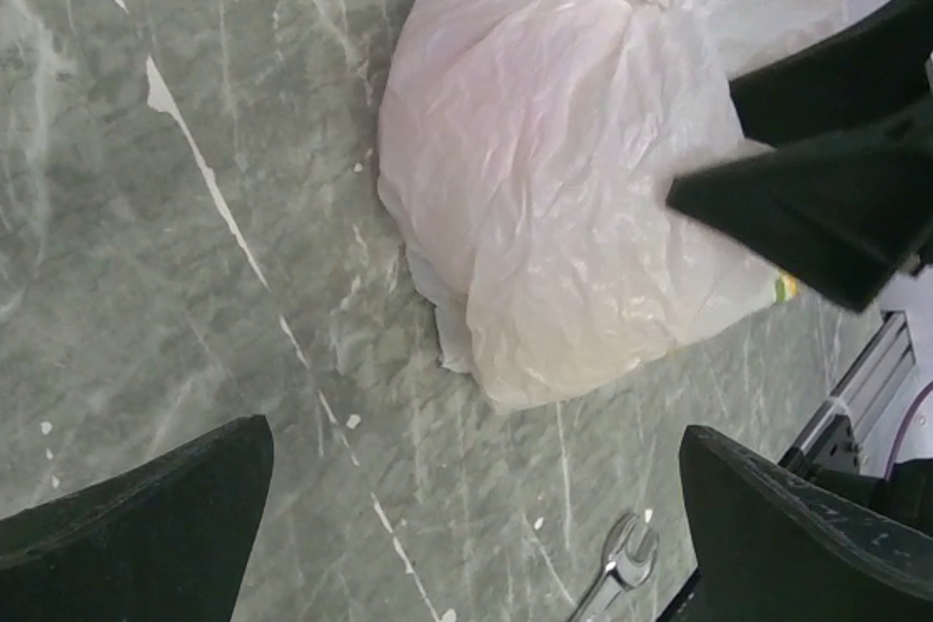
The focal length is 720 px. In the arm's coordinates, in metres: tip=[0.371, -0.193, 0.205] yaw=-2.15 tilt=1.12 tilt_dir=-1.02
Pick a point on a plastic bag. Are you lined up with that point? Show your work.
Plastic bag: pixel (569, 52)
Spot straight below the gripper: (176, 413)
Error right in the picture ≈ 0.102 m
Error up in the picture ≈ 0.141 m
Picture right, in the arm's axes = (cos(yaw), sin(yaw)) = (cos(-2.15), sin(-2.15)) = (-0.547, -0.837)
Picture up, in the arm's axes = (-sin(yaw), cos(yaw)) = (0.837, -0.547)
Move = error right × picture right + error up × picture up = 0.102 × (-0.547, -0.837) + 0.141 × (0.837, -0.547) = (0.062, -0.163) m
New position = tip + move = (0.371, -0.193) + (0.062, -0.163) = (0.433, -0.356) m
Length of the move = √(0.062² + (-0.163)²) = 0.174 m
Lined up (within 0.02 m)? 0.174 ≥ 0.02, so no
